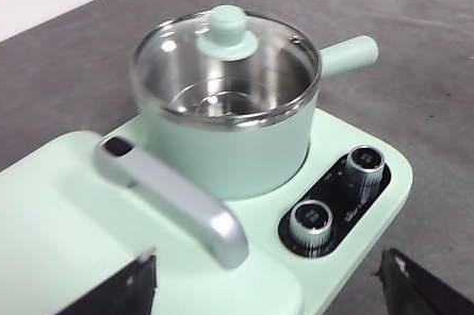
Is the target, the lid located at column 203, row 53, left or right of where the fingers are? left
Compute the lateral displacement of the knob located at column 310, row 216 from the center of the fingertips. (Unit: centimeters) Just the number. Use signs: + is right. 3.1
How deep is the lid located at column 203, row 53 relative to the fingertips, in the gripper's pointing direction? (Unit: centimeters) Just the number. 28.0
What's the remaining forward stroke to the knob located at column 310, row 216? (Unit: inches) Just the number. 9.2
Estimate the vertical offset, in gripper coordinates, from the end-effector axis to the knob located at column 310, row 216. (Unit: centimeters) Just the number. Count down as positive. 11.1
